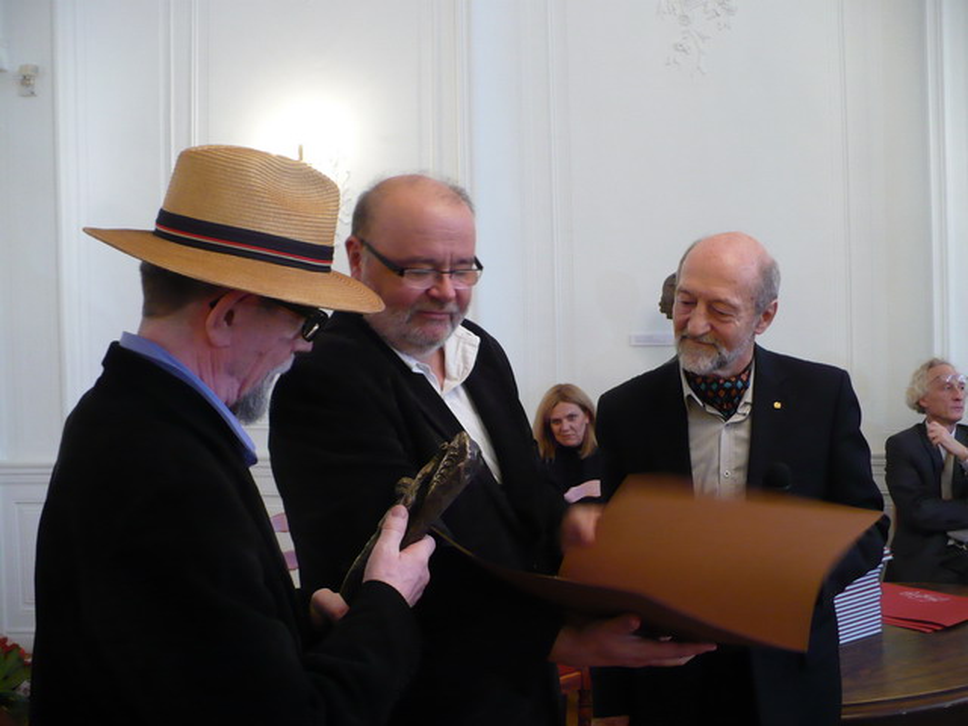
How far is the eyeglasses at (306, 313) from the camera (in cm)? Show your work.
Endpoints: (215, 298), (317, 334)
Real size ≈ 13.3 cm
Apparent size = √((317 − 215)² + (334 − 298)²) = 108 px
Focal length ≈ 1030 px
Depth = focal length × real size / apparent size = 1030 × 13.3 / 108 = 126.8 cm
